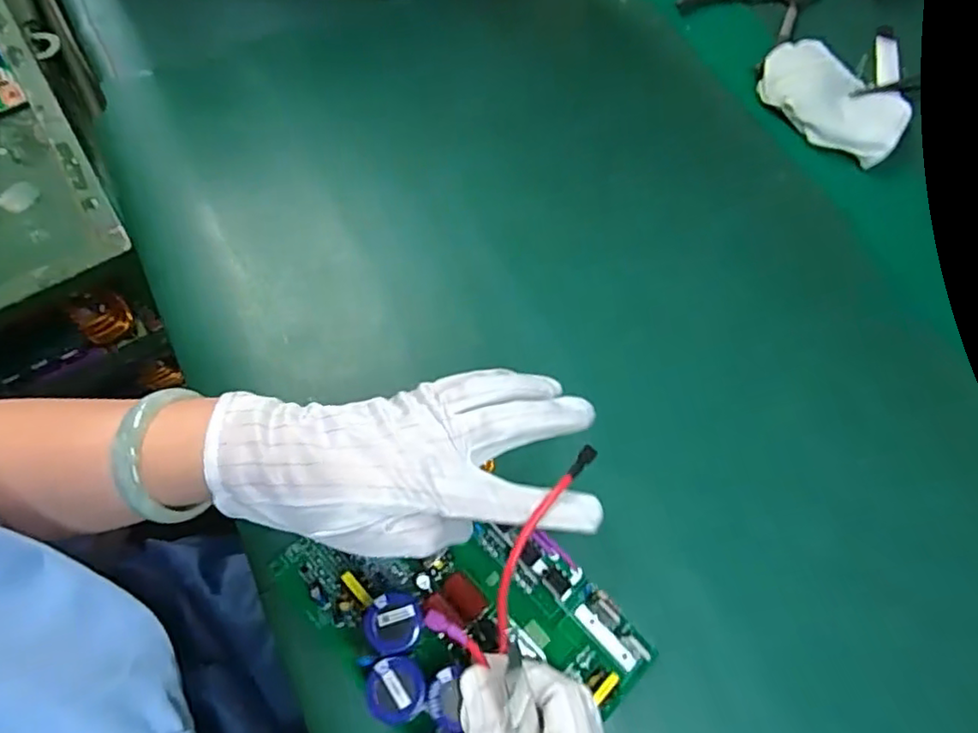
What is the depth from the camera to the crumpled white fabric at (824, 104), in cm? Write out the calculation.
Opposite edges: (763, 59), (896, 147)
Physical size parallel to the image plane ≈ 13.8 cm
Apparent size = √((896 - 763)² + (147 - 59)²) = 159 px
Focal length ≈ 620 px
Depth = focal length · physical size / apparent size = 620 · 13.8 / 159 = 53.8 cm
